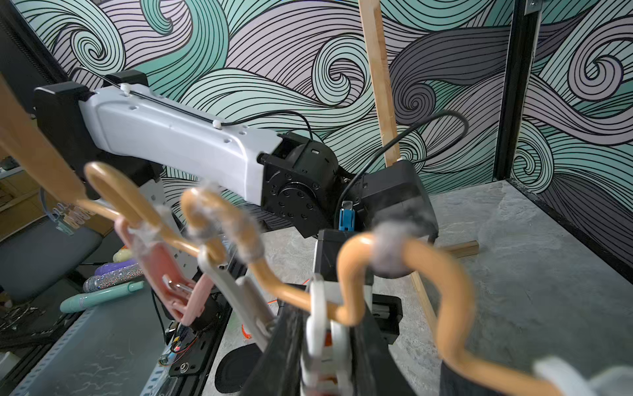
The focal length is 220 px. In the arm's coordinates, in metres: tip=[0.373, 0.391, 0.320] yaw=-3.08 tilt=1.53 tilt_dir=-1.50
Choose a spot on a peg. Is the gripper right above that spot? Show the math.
Peg: at (317, 309)
Where the gripper would land: (323, 322)
Error right in the image: about 0.003 m
Error up in the image: about -0.006 m (measured parallel to the ground, though from here the point appears above the landing spot)
Image right, in the arm's axes = (cos(yaw), sin(yaw)) = (cos(-3.08), sin(-3.08)) = (-0.998, -0.062)
Image up, in the arm's axes = (-sin(yaw), cos(yaw)) = (0.062, -0.998)
Move = error right * image right + error up * image up = 0.003 * (-0.998, -0.062) + (-0.006) * (0.062, -0.998) = (-0.003, 0.006) m
Goal = tip + move = (0.373, 0.391) + (-0.003, 0.006) = (0.370, 0.397) m
Length of the move = sqrt((-0.003)^2 + 0.006^2) = 0.007 m
Lined up (within 0.02 m)? 0.007 < 0.02, so yes
